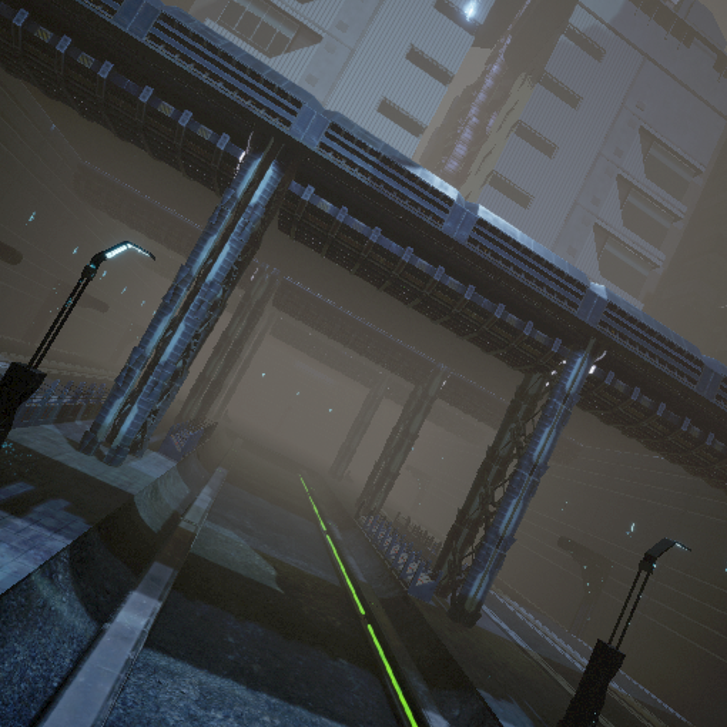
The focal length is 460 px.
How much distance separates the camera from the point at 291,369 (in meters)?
73.8

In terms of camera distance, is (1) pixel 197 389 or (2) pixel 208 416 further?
(2) pixel 208 416

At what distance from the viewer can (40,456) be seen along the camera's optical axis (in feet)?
39.0

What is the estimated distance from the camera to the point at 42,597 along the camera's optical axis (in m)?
7.19

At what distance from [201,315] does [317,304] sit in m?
16.5

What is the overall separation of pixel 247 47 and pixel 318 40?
6.66m

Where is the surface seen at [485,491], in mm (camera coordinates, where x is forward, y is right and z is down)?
(18419, 4984, 5277)

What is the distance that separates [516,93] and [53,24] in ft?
175

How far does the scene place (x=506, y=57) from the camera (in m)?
60.6

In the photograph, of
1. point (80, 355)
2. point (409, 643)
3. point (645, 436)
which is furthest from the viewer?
point (80, 355)

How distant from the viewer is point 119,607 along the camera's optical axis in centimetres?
773

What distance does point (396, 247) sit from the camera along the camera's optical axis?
16598 mm

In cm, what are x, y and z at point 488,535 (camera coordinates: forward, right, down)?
(1651, 460, 639)

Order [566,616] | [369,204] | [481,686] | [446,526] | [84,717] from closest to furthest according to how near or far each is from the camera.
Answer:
1. [84,717]
2. [481,686]
3. [369,204]
4. [566,616]
5. [446,526]

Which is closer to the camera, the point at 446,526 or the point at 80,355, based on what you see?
the point at 80,355

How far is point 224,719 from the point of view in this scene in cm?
739

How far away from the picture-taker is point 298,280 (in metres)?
30.5

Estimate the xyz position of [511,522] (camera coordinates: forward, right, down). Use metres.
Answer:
(16.67, 5.49, 5.96)

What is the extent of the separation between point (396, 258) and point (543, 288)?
18.2 ft

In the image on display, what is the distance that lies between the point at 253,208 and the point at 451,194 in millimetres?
6990

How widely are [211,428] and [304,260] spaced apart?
454 inches

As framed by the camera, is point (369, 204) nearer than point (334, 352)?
Yes

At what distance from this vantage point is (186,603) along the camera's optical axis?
10.4 metres
